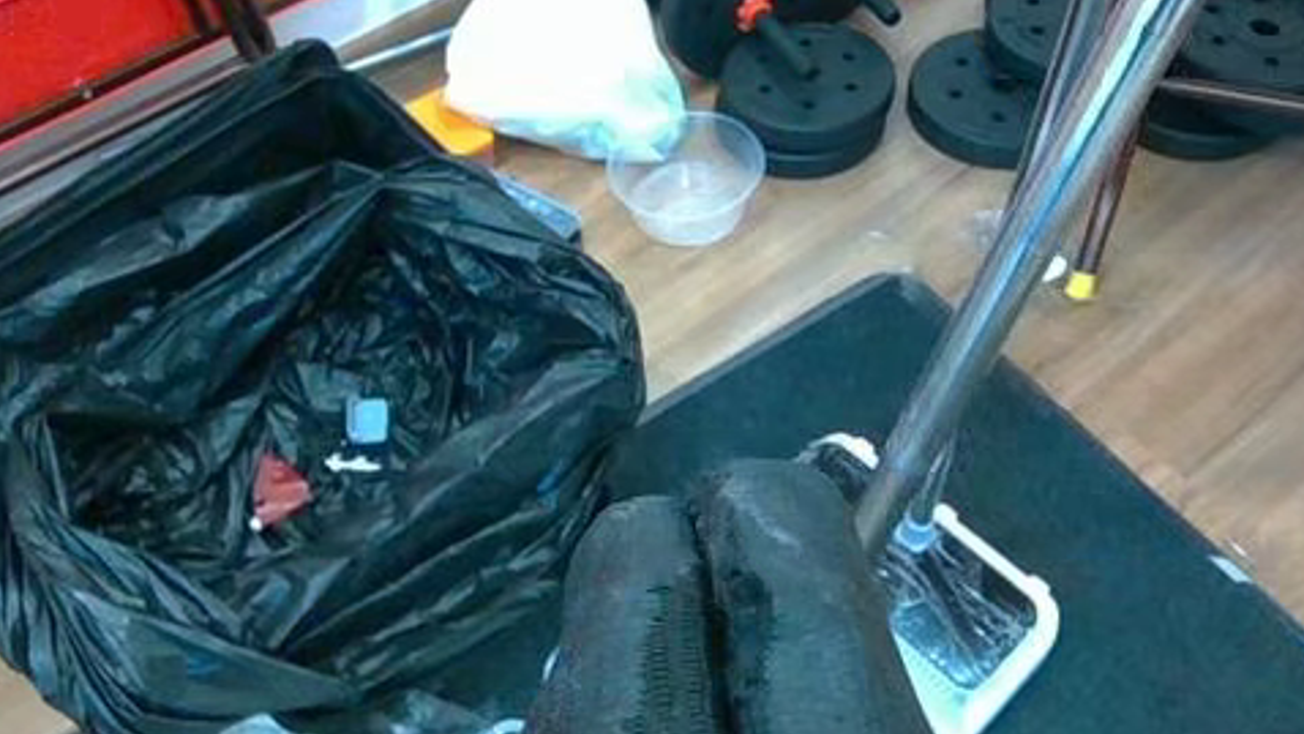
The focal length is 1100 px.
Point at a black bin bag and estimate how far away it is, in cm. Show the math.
Location: (197, 334)
Edge pixels: (131, 174), (429, 680)
Apparent size = √((429 - 131)² + (680 - 174)²) = 587 px
True size ≈ 43.5 cm
Depth = focal length · true size / apparent size = 1100 · 43.5 / 587 = 81.5 cm
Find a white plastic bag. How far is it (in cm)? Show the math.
Location: (555, 55)
Edge pixels: (447, 82), (645, 3)
Apparent size = √((645 - 447)² + (82 - 3)²) = 213 px
True size ≈ 21.9 cm
Depth = focal length · true size / apparent size = 1100 · 21.9 / 213 = 113.1 cm
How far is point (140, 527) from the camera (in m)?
0.823
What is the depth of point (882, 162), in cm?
116.6
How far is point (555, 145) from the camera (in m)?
1.176
